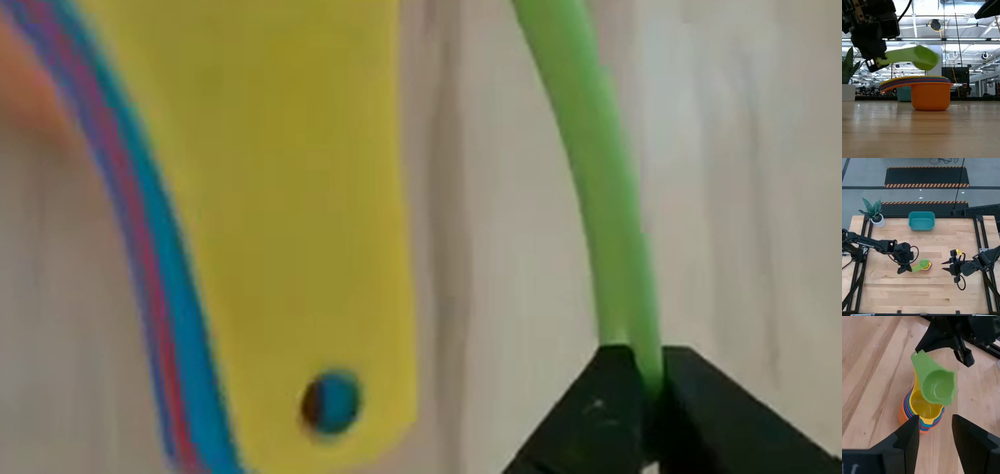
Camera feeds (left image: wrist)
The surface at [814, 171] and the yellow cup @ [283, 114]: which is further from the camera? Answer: surface at [814, 171]
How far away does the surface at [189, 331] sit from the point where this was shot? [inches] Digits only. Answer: 5.0
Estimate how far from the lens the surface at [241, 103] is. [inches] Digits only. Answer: 4.8
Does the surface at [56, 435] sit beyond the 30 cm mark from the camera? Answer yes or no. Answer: No.
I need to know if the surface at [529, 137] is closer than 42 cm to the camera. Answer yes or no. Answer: Yes.
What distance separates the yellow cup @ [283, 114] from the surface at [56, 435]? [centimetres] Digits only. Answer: 7.8
